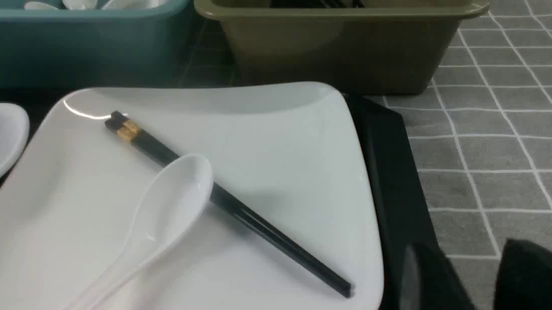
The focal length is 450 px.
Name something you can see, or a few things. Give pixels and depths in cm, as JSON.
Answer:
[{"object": "plate", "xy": [273, 169], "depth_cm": 33.6}]

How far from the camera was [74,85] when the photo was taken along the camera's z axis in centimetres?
42.8

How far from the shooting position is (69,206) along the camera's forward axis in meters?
0.324

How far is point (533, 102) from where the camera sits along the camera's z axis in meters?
0.385

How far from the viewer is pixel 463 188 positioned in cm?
31.2

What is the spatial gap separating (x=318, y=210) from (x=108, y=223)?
0.139 metres

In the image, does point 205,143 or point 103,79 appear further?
point 103,79

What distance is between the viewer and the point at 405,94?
1.322 ft

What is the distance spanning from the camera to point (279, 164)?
0.339 m

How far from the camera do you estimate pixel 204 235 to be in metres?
0.293

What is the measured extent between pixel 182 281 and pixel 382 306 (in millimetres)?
115

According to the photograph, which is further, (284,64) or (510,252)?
(284,64)

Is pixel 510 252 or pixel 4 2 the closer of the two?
pixel 510 252

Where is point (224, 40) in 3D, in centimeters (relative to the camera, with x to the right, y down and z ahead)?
(-5.7, -12.7, 51.1)

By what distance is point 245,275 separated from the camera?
10.53 inches

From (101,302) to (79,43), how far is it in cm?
22.5

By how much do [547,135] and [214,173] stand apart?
0.260 metres

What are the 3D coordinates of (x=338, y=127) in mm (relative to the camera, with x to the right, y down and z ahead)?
(47, -21, 340)
